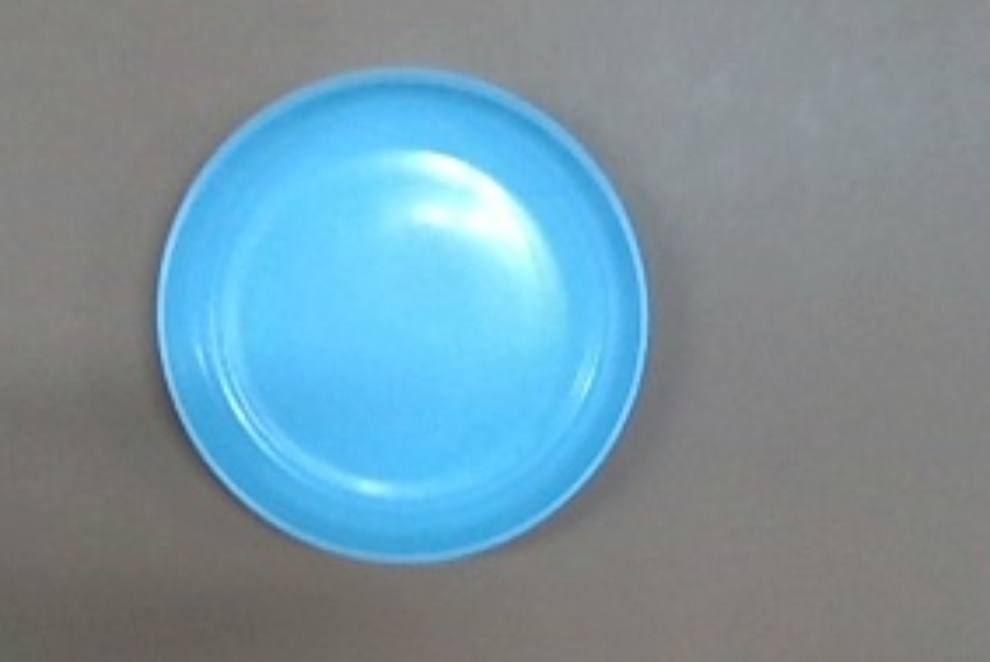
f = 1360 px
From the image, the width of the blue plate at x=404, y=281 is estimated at 19.7 centimeters.
